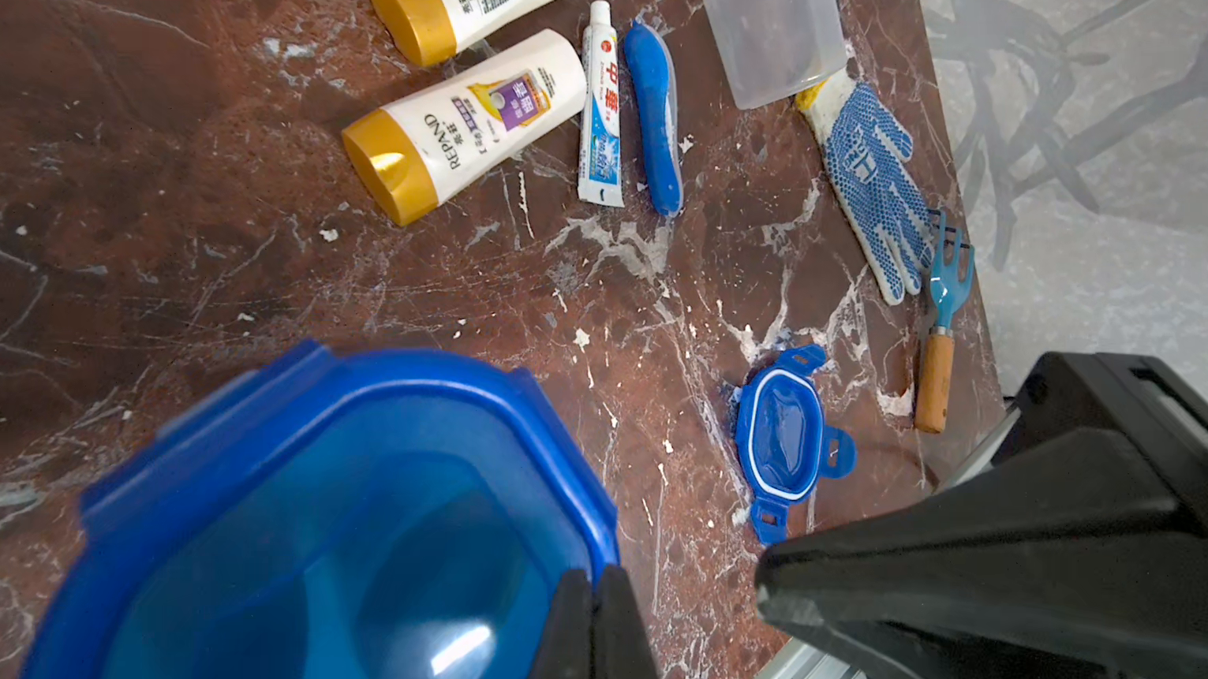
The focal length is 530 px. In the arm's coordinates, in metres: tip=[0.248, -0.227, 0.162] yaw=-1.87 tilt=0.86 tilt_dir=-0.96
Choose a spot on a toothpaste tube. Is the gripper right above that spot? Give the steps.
Toothpaste tube: pixel (599, 187)
Where the gripper would land: (377, 484)
Offset right in the picture ≈ 0.105 m
Offset up in the picture ≈ 0.138 m
Picture right, in the arm's axes = (cos(yaw), sin(yaw)) = (cos(-1.87), sin(-1.87)) = (-0.295, -0.956)
Picture up, in the arm's axes = (-sin(yaw), cos(yaw)) = (0.956, -0.295)
Move = offset right × picture right + offset up × picture up = 0.105 × (-0.295, -0.956) + 0.138 × (0.956, -0.295) = (0.101, -0.141) m
Target = tip + move = (0.248, -0.227) + (0.101, -0.141) = (0.349, -0.368) m
Distance to move = √(0.101² + (-0.141)²) = 0.173 m
Lined up (within 0.02 m)? 0.173 ≥ 0.02, so no
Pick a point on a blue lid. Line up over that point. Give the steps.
Blue lid: pixel (794, 449)
Where the gripper would land: (377, 484)
Offset right in the picture ≈ 0.275 m
Offset up in the picture ≈ -0.002 m
Picture right, in the arm's axes = (cos(yaw), sin(yaw)) = (cos(-1.87), sin(-1.87)) = (-0.295, -0.956)
Picture up, in the arm's axes = (-sin(yaw), cos(yaw)) = (0.956, -0.295)
Move = offset right × picture right + offset up × picture up = 0.275 × (-0.295, -0.956) + (-0.002) × (0.956, -0.295) = (-0.083, -0.262) m
Target = tip + move = (0.248, -0.227) + (-0.083, -0.262) = (0.165, -0.489) m
Distance to move = √((-0.083)² + (-0.262)²) = 0.275 m
Lined up before the move (within 0.02 m)? 0.275 ≥ 0.02, so no
